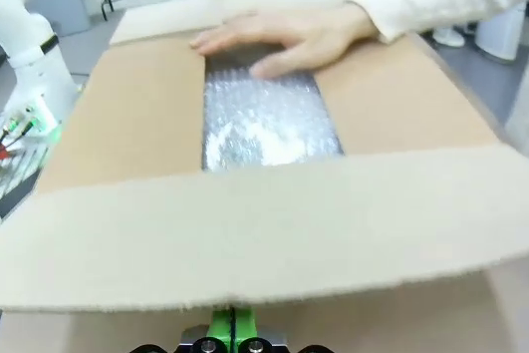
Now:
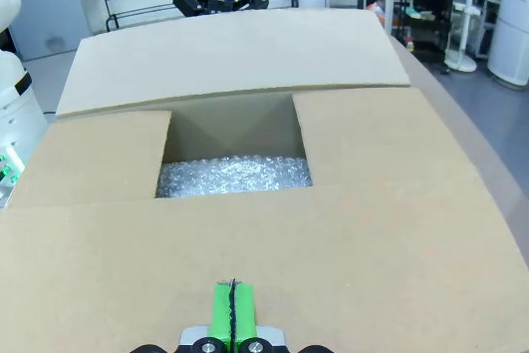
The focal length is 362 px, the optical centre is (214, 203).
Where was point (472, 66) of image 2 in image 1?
[460, 41]
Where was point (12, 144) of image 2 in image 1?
[41, 95]
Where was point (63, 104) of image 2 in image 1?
[117, 35]
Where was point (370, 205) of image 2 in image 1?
[358, 78]
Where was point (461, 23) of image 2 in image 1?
hidden
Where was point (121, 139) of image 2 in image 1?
[170, 53]
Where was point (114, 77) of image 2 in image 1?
[155, 17]
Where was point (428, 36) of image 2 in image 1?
hidden
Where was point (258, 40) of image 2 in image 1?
out of view
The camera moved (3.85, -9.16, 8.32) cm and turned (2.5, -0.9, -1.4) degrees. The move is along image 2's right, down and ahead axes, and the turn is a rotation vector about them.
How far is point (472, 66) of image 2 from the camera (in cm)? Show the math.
In image 1: (460, 41)
Lens distortion: too large to triangulate
Depth by eye ≈ 226.6 cm
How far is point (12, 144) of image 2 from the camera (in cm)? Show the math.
In image 1: (41, 95)
Lens distortion: too large to triangulate
Depth by eye ≈ 61.0 cm
